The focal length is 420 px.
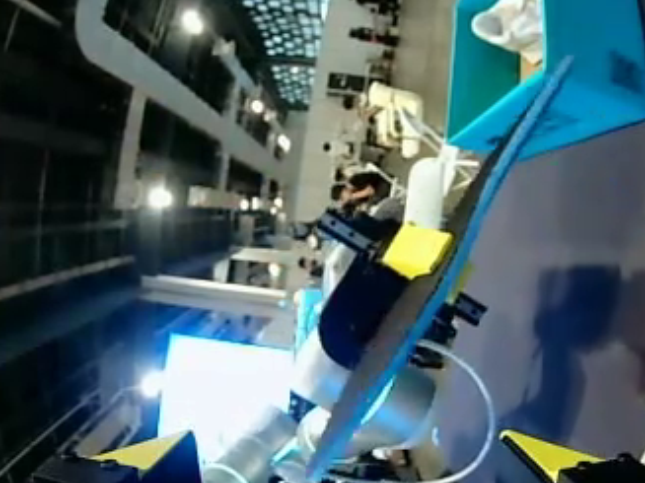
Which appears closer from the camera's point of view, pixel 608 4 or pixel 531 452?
pixel 531 452

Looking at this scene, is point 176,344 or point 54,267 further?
point 54,267

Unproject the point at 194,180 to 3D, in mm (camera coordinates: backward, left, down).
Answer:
(-7225, 2314, -1135)

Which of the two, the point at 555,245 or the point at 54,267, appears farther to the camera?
the point at 54,267

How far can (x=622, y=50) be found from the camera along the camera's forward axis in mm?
321

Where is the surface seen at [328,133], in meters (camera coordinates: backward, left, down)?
(-6.924, -0.086, -1.855)

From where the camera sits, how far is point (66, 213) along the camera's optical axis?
4.685 meters

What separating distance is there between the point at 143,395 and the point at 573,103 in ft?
23.231

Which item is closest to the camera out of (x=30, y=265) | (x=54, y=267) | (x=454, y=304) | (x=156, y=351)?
(x=454, y=304)

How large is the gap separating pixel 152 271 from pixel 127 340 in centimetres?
126.8

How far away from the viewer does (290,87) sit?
7416 mm

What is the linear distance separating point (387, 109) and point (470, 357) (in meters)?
2.373

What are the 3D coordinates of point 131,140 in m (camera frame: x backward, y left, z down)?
(-5.674, 2.875, -1.566)

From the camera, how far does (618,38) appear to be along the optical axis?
0.321 metres

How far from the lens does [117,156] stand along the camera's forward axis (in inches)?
215.48

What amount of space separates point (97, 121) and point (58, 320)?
8.870 ft

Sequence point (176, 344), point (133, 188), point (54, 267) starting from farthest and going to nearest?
point (133, 188) > point (54, 267) > point (176, 344)

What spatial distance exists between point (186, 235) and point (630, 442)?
24.285 feet

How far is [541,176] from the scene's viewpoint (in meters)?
0.590

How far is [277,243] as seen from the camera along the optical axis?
7.210 metres

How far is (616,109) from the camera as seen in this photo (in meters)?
0.343

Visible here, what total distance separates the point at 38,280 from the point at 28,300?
0.942 ft

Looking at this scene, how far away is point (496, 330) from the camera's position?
2.309 ft
